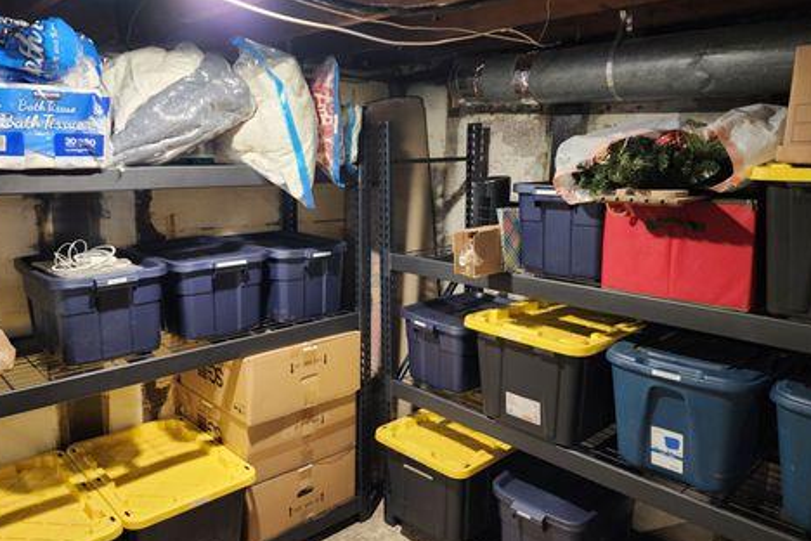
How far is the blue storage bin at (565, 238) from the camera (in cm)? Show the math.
Opposite edges: (551, 185), (551, 277)
Physical size ≈ 29.2 cm
Apparent size = 277 - 185 = 92 px
Focal length ≈ 630 px
Depth = focal length × physical size / apparent size = 630 × 29.2 / 92 = 200.0 cm
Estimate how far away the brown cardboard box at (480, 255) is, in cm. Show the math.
Opposite edges: (477, 226), (476, 278)
Physical size ≈ 17.5 cm
Apparent size = √((477 - 476)² + (278 - 226)²) = 52 px
Depth = focal length × physical size / apparent size = 630 × 17.5 / 52 = 212.0 cm
